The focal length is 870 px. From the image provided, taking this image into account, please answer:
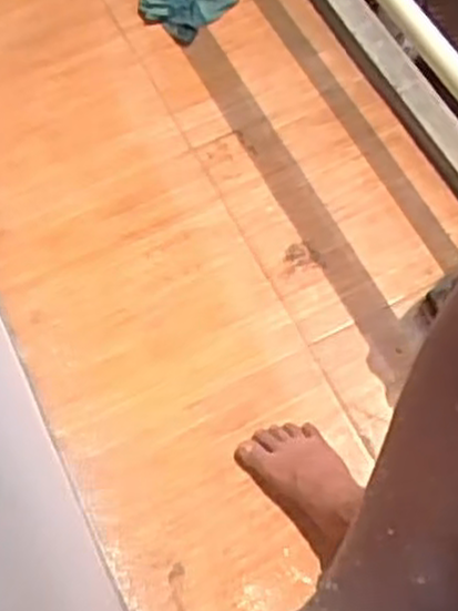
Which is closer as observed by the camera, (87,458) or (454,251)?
(87,458)

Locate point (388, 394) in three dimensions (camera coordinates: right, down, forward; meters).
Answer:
(0.229, 0.126, 1.264)

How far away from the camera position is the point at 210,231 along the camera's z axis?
4.469ft

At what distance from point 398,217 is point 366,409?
1.076 feet

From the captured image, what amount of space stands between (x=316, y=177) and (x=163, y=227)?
268mm

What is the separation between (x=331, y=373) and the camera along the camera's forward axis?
1.282m

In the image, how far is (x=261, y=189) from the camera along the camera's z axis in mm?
1395

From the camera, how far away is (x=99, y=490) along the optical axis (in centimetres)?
121.0

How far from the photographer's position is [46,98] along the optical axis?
1440 mm

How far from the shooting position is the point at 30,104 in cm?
143.0

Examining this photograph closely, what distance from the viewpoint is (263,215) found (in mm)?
1382

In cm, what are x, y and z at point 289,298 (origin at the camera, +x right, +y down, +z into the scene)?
(9.3, -1.1, 133.1)

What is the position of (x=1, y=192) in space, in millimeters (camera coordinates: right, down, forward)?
(-365, -181, 1375)

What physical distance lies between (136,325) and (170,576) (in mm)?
354

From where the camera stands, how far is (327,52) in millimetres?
1509

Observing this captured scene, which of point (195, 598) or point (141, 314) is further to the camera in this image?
point (141, 314)

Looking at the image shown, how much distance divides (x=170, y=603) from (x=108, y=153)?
70.3 cm

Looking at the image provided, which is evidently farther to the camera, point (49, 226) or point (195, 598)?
point (49, 226)

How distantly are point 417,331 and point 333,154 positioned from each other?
0.337 m

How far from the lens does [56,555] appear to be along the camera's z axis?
3.879 ft

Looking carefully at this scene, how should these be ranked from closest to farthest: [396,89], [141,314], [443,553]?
[443,553]
[141,314]
[396,89]

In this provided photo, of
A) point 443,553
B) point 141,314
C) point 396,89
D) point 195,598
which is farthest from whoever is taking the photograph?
point 396,89

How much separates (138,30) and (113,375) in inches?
24.78
